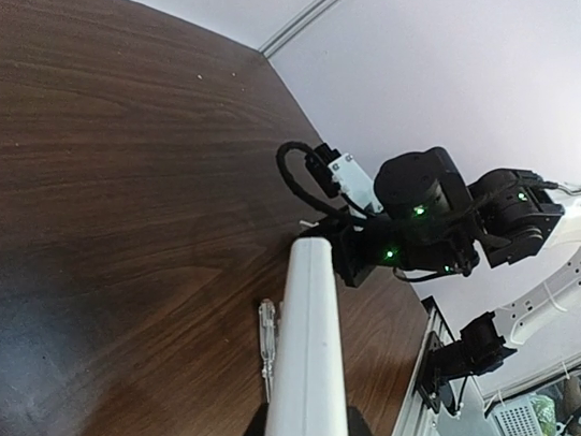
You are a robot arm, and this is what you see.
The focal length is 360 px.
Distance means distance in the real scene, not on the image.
The segment joining pixel <184, 350> and pixel <551, 358> has a length of 80.5 cm.
The distance of pixel <57, 155> from pixel <420, 338> is about 61.1 cm.
Along the camera's viewing axis, pixel <184, 350> is 24.0 cm out.
